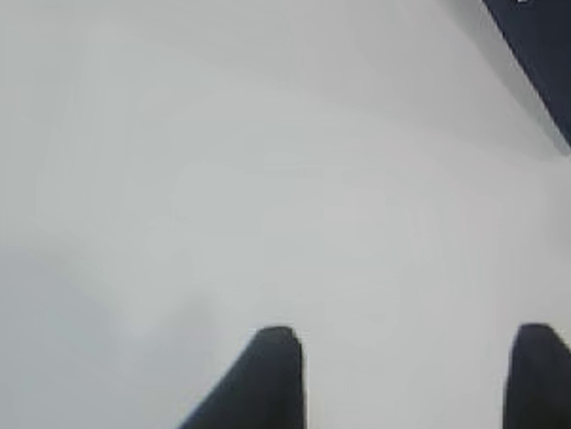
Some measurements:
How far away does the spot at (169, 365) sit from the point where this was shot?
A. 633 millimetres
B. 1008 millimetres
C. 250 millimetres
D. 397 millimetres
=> D. 397 millimetres
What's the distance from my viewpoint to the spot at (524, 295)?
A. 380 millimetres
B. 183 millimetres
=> A. 380 millimetres
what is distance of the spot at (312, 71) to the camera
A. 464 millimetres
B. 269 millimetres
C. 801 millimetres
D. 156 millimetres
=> A. 464 millimetres
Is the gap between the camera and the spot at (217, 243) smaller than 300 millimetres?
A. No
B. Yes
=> A. No
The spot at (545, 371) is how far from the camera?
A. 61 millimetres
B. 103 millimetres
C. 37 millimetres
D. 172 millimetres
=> B. 103 millimetres
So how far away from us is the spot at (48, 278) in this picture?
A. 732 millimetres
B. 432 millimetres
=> B. 432 millimetres
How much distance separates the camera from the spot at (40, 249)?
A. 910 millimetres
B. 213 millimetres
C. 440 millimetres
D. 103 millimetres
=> C. 440 millimetres
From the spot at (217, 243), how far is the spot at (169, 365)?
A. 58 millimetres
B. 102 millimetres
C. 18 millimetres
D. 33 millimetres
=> A. 58 millimetres
